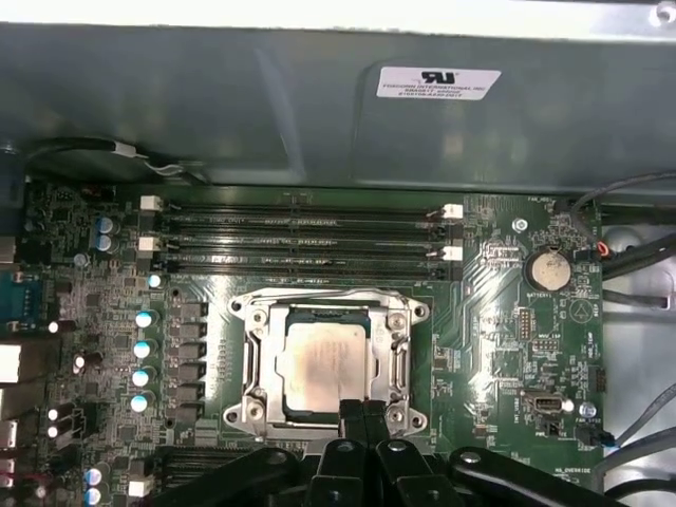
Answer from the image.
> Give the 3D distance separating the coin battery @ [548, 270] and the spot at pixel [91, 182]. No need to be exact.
24 cm
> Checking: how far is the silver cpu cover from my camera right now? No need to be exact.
21 cm
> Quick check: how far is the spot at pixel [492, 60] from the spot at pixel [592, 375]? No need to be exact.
18 cm
